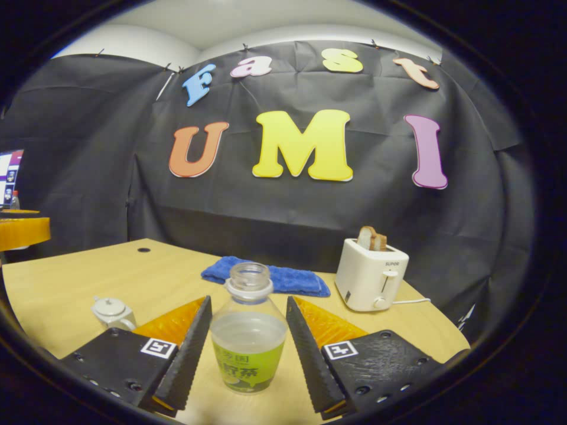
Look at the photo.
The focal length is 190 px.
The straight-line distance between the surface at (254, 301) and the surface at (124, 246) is 89 cm.
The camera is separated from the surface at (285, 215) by 66 cm.
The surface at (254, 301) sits 10 cm from the camera.
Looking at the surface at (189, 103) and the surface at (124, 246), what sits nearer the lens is the surface at (124, 246).
